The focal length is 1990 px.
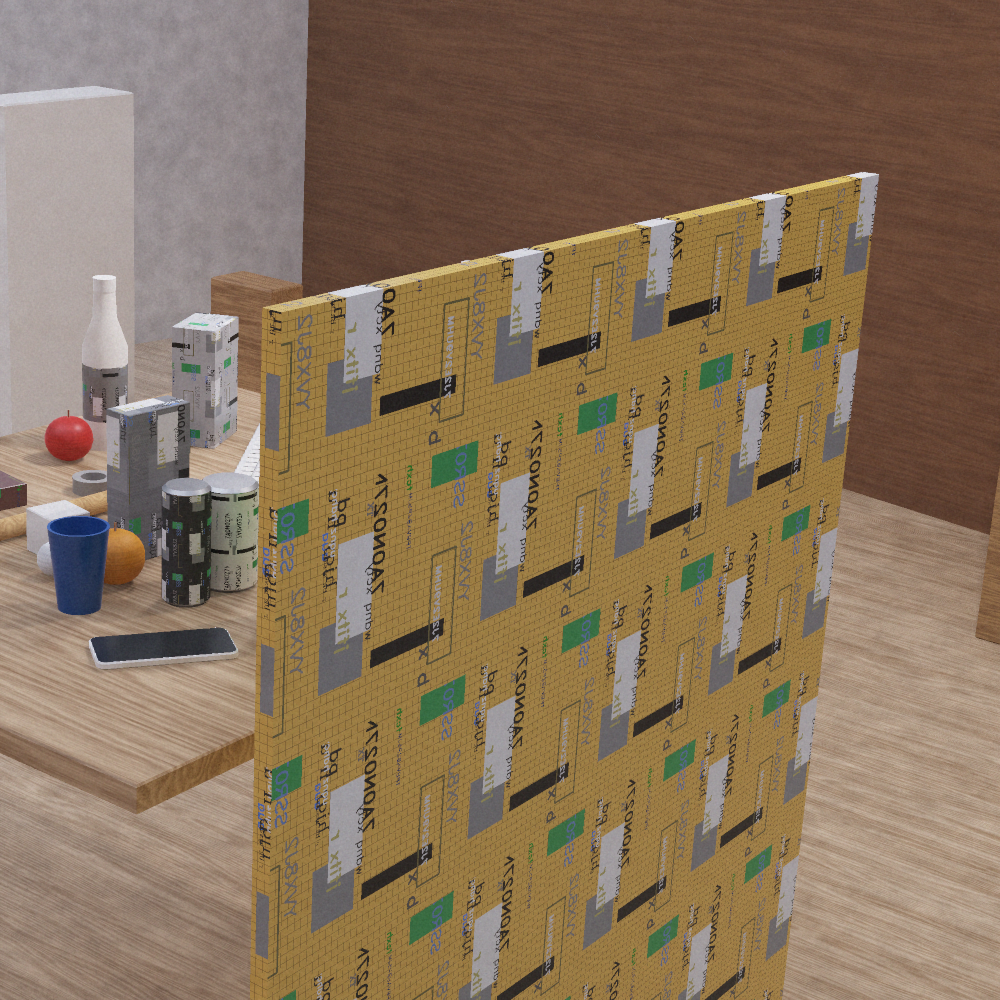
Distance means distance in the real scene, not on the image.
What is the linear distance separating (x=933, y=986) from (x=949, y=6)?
2.572m

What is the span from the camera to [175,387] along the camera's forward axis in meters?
2.691

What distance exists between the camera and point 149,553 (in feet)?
7.538

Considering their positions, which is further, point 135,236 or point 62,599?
point 135,236

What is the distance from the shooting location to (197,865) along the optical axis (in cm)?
311.3

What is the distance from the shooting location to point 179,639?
206.4cm

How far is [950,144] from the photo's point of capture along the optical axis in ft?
15.421

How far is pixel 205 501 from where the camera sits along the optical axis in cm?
213.7

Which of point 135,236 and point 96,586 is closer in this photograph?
point 96,586

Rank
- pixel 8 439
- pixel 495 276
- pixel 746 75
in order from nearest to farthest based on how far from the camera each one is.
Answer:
1. pixel 495 276
2. pixel 8 439
3. pixel 746 75

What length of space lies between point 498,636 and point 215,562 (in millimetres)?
451

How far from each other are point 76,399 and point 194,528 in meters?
2.541

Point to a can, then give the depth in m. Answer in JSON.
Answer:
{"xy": [186, 542], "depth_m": 2.140}

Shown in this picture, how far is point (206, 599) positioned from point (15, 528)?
11.73 inches

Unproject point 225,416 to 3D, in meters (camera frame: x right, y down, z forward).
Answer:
(-0.377, -0.115, 2.735)

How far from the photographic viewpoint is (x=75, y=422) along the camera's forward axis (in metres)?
2.603

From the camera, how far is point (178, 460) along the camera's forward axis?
90.39 inches

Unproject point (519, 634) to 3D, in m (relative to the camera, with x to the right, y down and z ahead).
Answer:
(0.019, 0.129, 1.911)
